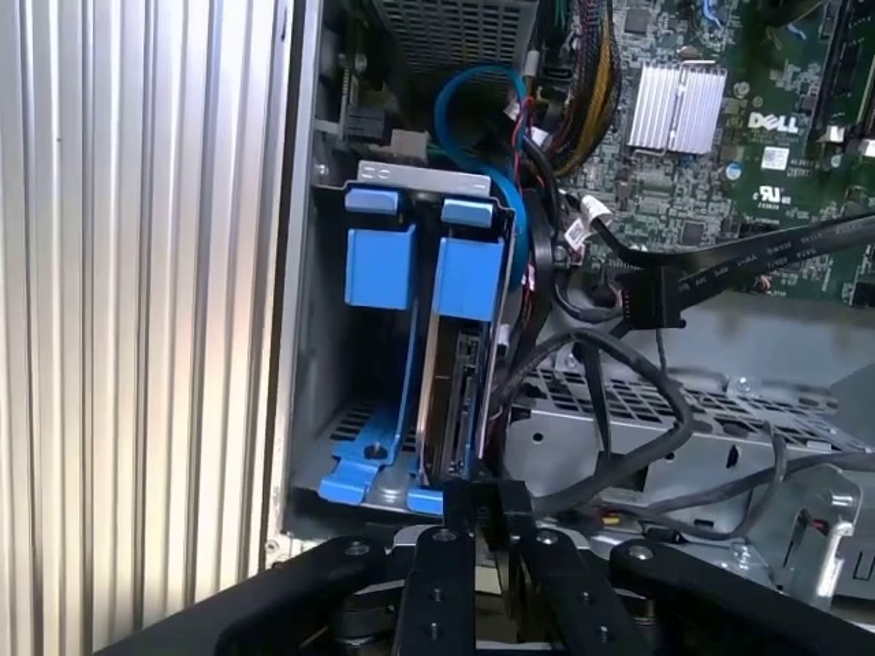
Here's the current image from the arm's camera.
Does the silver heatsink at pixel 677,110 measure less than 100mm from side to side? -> Yes.
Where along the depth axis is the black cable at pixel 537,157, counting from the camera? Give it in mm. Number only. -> 228
